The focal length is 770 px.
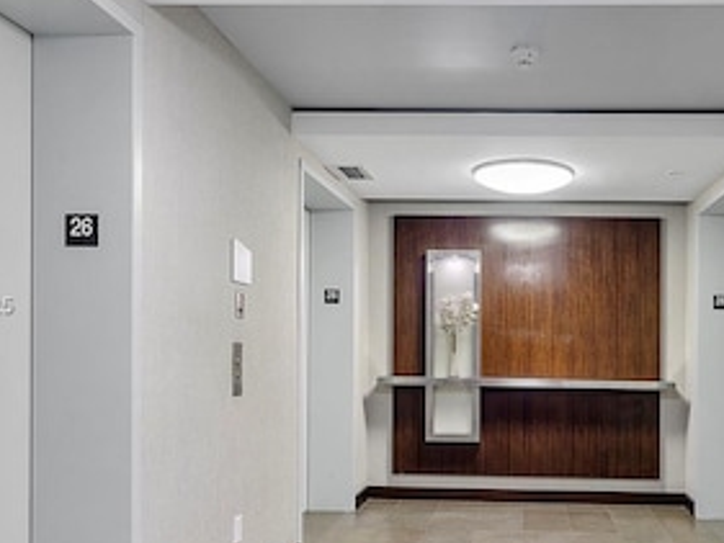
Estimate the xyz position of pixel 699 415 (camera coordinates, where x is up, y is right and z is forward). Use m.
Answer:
(-1.11, 2.60, 5.51)

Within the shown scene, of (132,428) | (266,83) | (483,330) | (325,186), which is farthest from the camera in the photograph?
(483,330)

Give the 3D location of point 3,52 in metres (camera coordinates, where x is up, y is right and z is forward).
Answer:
(0.70, -1.12, 2.80)

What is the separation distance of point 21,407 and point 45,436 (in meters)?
0.12

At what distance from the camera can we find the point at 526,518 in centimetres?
557

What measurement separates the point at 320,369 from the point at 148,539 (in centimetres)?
325

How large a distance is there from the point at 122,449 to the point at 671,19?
8.69 feet

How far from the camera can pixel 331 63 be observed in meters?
3.85

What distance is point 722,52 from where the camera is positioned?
11.0 feet

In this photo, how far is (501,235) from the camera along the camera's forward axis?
6.40m

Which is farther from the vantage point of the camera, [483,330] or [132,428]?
[483,330]

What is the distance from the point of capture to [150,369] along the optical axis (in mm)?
2906

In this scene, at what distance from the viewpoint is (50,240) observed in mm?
2871

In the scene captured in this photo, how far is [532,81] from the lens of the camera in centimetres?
388

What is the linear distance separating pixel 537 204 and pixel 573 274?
0.66 m

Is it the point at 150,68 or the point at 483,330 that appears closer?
the point at 150,68

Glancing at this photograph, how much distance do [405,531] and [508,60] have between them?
3.27 meters

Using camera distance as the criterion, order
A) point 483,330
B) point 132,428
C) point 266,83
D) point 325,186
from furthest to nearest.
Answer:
point 483,330 > point 325,186 > point 266,83 > point 132,428

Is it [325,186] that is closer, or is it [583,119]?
[583,119]

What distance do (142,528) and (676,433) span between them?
462 centimetres

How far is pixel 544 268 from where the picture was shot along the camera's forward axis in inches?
248

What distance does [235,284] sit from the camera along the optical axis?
3725mm

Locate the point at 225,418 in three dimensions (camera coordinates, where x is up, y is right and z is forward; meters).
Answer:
(-0.66, -0.58, 3.58)
